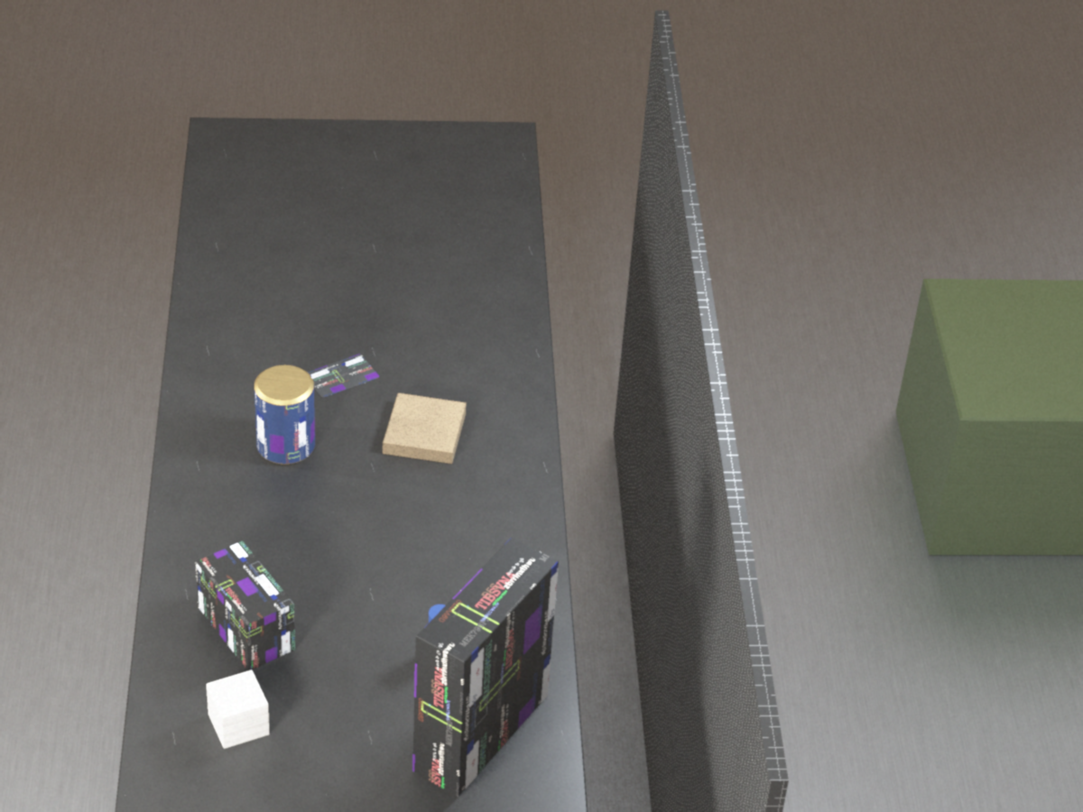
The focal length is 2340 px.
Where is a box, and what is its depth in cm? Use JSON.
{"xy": [245, 605], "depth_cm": 268.9}
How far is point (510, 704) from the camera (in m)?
2.62
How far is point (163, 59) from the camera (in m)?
4.76
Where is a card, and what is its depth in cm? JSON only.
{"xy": [342, 375], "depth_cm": 310.6}
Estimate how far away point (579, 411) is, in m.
4.05
